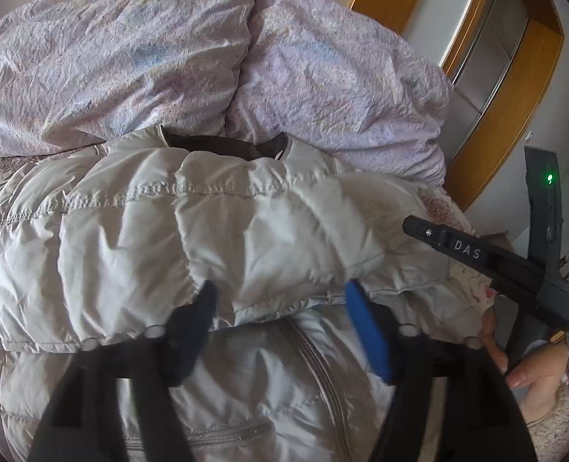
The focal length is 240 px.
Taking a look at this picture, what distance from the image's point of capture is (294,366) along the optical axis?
14.3cm

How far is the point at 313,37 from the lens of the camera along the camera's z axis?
0.928ft

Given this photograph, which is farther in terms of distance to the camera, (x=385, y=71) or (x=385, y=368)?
(x=385, y=71)

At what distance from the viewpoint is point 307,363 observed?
0.15 metres

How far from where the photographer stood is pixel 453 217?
0.48 meters

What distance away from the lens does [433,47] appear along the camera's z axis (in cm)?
42.7

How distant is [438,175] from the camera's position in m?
0.53

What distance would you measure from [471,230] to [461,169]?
1.10 metres

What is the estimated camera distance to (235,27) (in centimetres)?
25.2

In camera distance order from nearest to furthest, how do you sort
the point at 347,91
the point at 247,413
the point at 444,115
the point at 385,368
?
the point at 385,368
the point at 247,413
the point at 347,91
the point at 444,115

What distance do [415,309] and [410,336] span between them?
6.34 inches

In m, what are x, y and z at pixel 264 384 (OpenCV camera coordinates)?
(-0.013, 0.099, 0.132)

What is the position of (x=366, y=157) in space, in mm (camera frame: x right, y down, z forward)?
(155, -137, 419)

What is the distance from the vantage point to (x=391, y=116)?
38.7cm

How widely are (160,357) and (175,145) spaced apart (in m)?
0.27

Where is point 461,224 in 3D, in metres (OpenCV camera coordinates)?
(0.434, -0.013, 0.476)

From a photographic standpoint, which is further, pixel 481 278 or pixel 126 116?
pixel 481 278

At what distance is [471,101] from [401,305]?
4.859ft

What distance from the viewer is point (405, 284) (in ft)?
0.70

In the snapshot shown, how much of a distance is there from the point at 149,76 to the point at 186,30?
0.09 meters

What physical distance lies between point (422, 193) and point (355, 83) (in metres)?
0.30

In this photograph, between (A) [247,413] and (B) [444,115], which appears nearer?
(A) [247,413]

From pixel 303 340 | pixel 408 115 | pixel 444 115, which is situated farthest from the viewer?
pixel 444 115
